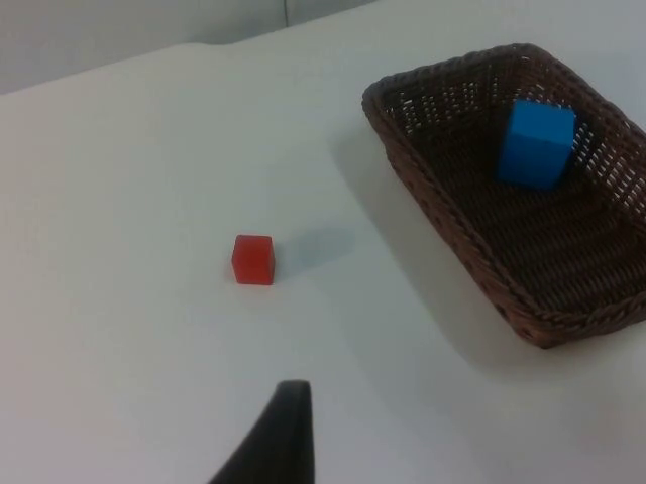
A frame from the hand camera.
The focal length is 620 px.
Estimate the camera's range to the brown wicker basket at pixel (445, 216).
454 mm.
Camera distance of the large blue block at pixel (536, 143)?
505 mm.
i need the depth for point (421, 143)
583 mm.
Estimate depth: the small red block at pixel (253, 259).
478 mm.
From this vantage point, how far off is point (207, 40)?
745 mm.
Of point (415, 156) and point (362, 156), which lies nearer to the camera?
Point (415, 156).
What's the range from the camera to point (589, 241)?
503 mm.
